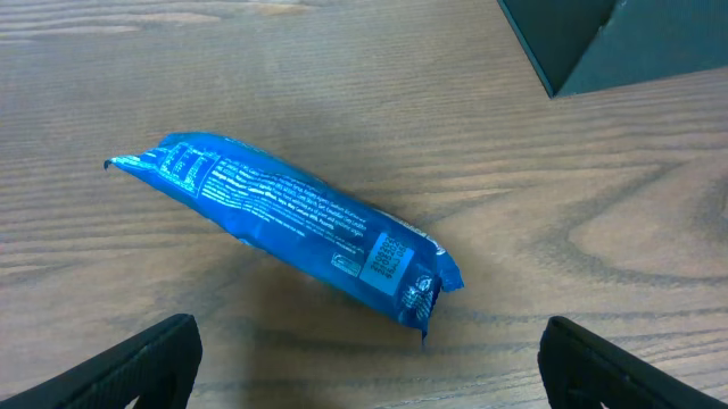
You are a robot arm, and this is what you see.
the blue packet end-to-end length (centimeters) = 15.5
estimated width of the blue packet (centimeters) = 4.3
